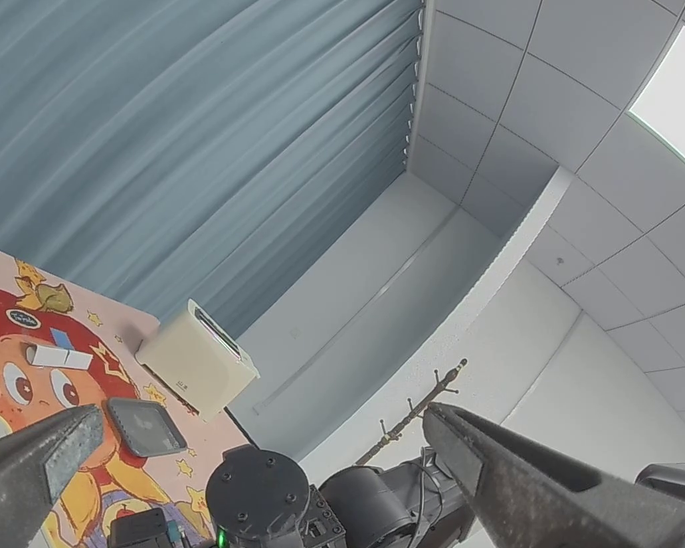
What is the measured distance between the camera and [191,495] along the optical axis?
0.452 metres

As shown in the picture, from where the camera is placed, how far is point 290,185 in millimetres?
2028

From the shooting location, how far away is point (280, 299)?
3211 mm

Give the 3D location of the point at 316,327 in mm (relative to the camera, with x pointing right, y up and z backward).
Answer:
(-226, -483, -3148)

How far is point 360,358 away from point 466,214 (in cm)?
172.5

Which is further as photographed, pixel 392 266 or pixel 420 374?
pixel 392 266

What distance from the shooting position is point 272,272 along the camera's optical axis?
2.698m

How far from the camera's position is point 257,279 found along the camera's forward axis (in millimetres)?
2563

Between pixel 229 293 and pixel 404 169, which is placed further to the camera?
pixel 404 169

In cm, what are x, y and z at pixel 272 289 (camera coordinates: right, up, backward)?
(-59.4, -13.6, -294.5)

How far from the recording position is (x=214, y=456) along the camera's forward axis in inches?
24.38

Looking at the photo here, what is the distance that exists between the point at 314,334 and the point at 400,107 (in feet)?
6.712

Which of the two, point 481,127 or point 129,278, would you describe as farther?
point 481,127

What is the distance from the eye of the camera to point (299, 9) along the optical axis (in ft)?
3.840

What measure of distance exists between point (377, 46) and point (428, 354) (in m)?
1.714

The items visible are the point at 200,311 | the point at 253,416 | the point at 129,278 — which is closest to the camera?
the point at 200,311

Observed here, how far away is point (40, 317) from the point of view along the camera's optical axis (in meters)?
0.416

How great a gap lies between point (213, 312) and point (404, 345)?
66.18 inches

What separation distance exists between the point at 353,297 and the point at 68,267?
2438 millimetres

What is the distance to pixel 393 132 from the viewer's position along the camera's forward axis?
8.954 ft

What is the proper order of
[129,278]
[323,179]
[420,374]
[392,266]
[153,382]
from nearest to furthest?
[153,382], [129,278], [420,374], [323,179], [392,266]

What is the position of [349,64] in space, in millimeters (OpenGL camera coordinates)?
(85, 1108, -1679)

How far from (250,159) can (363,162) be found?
1260 millimetres
